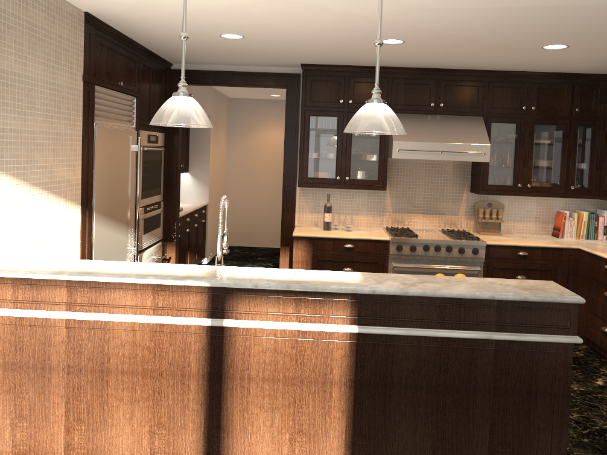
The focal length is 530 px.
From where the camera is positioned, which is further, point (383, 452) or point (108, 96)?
point (108, 96)

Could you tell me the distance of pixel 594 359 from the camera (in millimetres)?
4752

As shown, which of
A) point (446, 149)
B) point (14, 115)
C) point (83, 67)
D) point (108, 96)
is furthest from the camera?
point (446, 149)

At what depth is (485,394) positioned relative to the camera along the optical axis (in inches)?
101

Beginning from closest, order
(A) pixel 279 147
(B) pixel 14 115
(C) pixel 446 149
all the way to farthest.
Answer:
(B) pixel 14 115 → (C) pixel 446 149 → (A) pixel 279 147

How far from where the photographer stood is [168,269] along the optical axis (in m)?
2.67

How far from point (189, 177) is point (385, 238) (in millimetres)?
3667

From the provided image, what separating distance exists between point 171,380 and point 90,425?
1.47 feet

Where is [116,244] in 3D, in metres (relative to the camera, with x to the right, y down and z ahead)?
(-1.53, 0.14, 4.37)

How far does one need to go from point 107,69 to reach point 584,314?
4.71 metres

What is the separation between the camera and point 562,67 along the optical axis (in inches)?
194

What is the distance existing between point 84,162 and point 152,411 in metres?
1.86

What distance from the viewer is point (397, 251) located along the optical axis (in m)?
5.15

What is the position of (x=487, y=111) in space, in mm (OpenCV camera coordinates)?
(1851, -1168, 5288)

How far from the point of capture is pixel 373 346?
8.33 feet

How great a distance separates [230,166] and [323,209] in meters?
3.89

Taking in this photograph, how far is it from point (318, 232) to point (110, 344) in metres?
3.01

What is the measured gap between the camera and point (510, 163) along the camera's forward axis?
536cm

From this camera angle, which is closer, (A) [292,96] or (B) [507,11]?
(B) [507,11]

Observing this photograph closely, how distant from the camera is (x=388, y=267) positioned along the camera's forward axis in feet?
17.1

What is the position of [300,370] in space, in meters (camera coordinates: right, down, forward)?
(-0.02, 0.66, 2.56)

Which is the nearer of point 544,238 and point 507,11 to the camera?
point 507,11

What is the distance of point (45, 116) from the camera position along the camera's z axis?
10.1ft
